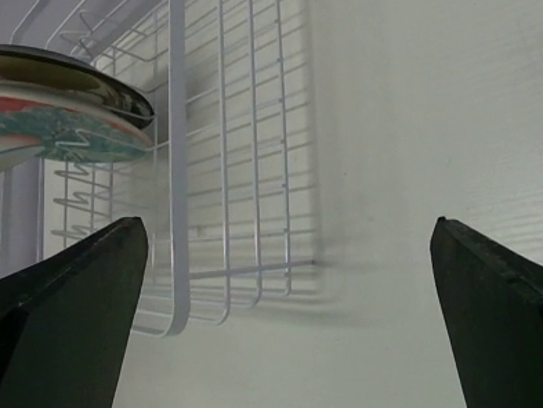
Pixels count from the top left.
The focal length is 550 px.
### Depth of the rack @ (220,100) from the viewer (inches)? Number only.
18.4

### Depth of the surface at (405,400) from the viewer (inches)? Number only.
12.3

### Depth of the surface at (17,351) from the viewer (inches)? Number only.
3.3

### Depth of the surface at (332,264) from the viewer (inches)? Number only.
14.3

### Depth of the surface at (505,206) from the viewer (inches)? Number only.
10.5

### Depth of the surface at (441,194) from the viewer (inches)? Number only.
11.7

